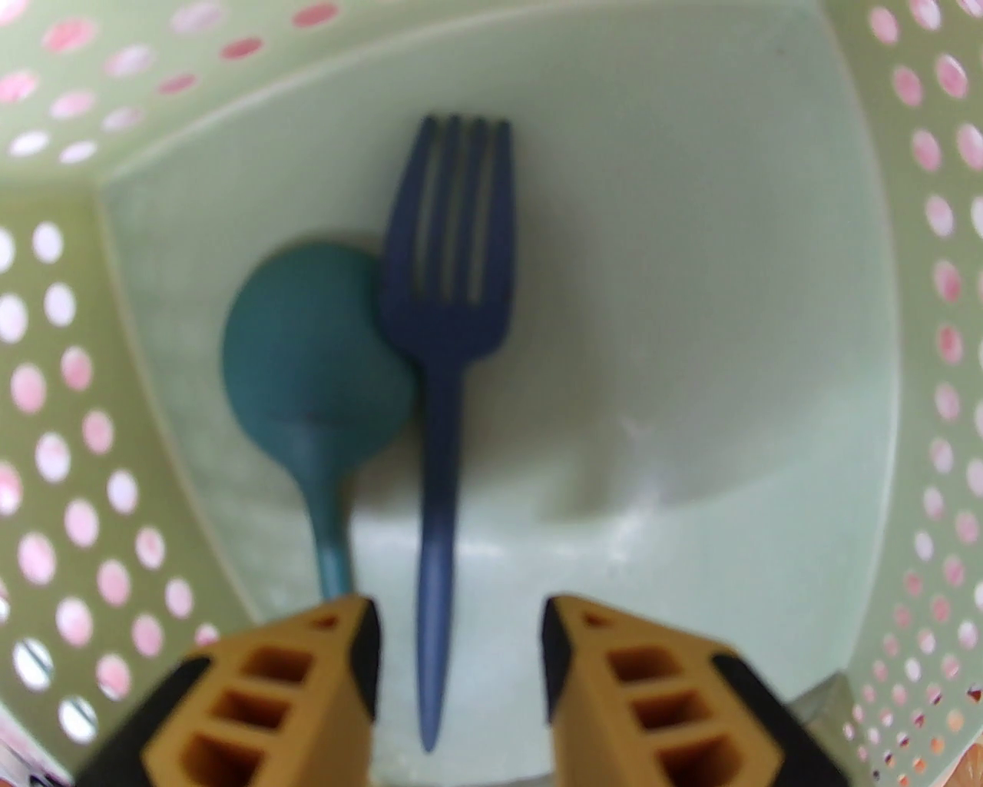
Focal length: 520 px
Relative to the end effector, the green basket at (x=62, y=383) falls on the left.
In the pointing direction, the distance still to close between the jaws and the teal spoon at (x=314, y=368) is 22 millimetres.
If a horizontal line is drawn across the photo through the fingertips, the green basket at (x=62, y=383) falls above it.
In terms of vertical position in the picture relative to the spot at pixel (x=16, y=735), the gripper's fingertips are further up.
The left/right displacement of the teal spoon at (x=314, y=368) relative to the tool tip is 28 millimetres left.
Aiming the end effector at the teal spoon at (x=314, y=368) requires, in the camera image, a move up.
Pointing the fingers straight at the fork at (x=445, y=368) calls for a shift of 5 millimetres left and 43 millimetres up.
